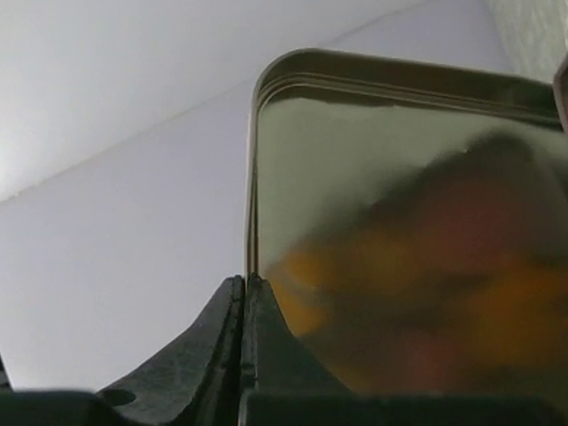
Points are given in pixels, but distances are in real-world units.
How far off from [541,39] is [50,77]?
0.441 m

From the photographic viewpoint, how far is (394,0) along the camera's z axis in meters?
0.660

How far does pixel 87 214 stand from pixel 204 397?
32.96 inches

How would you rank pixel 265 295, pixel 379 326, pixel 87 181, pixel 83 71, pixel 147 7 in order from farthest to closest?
pixel 87 181
pixel 83 71
pixel 147 7
pixel 379 326
pixel 265 295

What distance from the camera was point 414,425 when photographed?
0.107 ft

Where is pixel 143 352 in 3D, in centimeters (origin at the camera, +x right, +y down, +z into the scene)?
(-20.8, 20.6, 83.2)

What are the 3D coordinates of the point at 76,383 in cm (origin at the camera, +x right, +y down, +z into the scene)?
(-32.4, 26.5, 87.3)

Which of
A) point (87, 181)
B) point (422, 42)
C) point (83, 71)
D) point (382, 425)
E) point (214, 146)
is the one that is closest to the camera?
point (382, 425)

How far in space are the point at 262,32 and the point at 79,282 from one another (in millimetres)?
487

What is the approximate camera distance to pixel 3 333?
0.921 meters

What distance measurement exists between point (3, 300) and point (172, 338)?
1.049 feet

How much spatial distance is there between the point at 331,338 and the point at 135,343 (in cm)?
74.1

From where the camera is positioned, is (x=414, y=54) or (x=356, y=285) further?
(x=414, y=54)

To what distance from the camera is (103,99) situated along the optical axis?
0.658 m

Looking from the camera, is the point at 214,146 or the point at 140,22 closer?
the point at 140,22

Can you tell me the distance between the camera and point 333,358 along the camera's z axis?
150 mm

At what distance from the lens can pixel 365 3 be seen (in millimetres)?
641

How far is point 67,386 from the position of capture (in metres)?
0.879

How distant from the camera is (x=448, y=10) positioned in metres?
0.692

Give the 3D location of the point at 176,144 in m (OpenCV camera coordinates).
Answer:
(-0.153, -0.097, 0.808)

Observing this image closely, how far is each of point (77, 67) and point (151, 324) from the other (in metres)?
0.410

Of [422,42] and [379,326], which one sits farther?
[422,42]

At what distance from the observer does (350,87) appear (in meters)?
0.177
